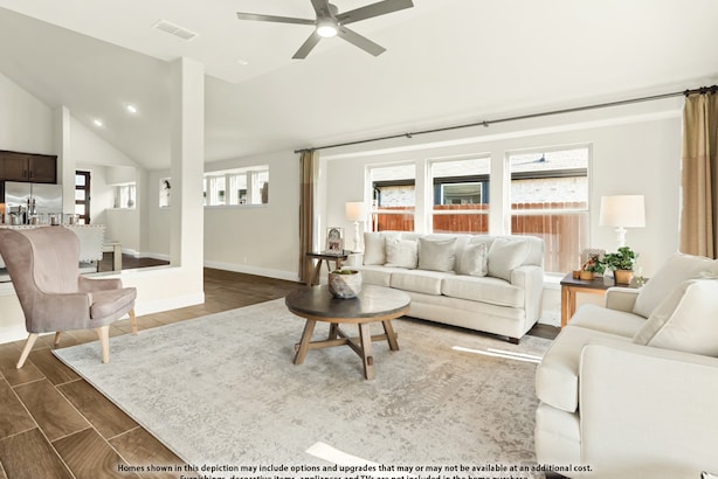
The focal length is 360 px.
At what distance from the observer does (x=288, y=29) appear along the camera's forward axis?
3493 millimetres

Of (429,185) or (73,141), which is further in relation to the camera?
(73,141)

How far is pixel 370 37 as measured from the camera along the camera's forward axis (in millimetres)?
3702

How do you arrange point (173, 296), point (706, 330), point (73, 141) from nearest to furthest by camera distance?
point (706, 330) < point (173, 296) < point (73, 141)

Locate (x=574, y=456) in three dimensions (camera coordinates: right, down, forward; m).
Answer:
(0.87, 0.87, 1.45)

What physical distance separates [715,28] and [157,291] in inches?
226

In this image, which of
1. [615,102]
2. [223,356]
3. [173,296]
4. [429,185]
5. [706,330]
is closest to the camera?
[706,330]

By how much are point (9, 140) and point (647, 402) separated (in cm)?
970

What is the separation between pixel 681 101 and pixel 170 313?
5580mm

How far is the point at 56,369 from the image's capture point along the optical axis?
8.44 feet

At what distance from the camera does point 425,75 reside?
4.05 metres

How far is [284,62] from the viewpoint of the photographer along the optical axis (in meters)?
4.26

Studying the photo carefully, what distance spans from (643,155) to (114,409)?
4.95 metres

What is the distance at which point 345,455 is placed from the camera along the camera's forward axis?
5.46 feet

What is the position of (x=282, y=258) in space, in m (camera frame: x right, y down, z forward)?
(-1.42, 0.36, 6.58)

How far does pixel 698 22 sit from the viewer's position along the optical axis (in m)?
2.84

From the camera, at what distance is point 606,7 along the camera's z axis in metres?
2.88

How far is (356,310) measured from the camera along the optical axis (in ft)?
8.22

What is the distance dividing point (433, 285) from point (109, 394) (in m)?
2.85

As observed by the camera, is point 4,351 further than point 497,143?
No

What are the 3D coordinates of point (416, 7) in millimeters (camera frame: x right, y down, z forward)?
(501, -2014, 3107)

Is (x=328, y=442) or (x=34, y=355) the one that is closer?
(x=328, y=442)

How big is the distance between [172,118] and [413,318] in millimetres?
3735
